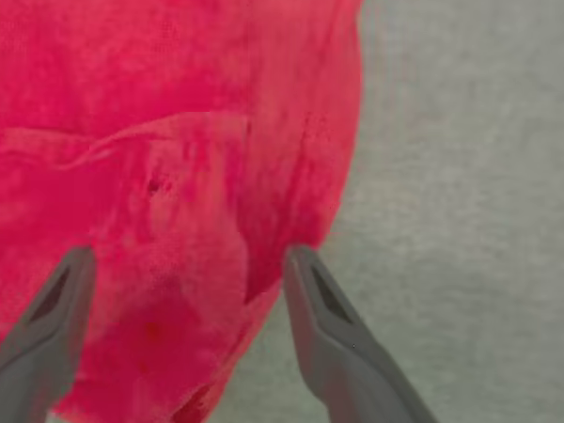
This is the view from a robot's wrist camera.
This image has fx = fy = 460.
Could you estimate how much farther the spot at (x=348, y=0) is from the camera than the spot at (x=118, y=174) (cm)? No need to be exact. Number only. 3
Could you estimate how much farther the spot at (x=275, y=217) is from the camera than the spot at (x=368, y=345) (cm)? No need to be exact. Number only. 6
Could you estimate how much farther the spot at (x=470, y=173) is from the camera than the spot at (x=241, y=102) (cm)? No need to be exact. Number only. 2
